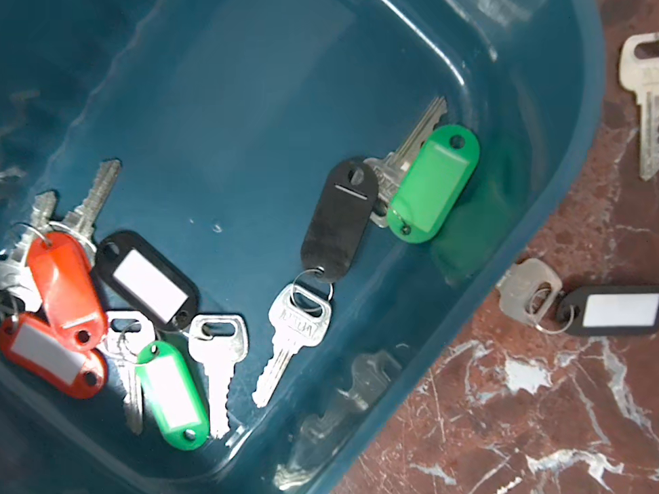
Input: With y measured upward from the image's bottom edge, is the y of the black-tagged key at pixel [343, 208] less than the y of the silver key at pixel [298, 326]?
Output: no
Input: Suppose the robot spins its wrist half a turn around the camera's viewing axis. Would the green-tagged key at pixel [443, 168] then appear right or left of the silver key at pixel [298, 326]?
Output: left
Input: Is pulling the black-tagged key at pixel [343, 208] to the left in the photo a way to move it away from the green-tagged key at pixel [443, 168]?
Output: yes
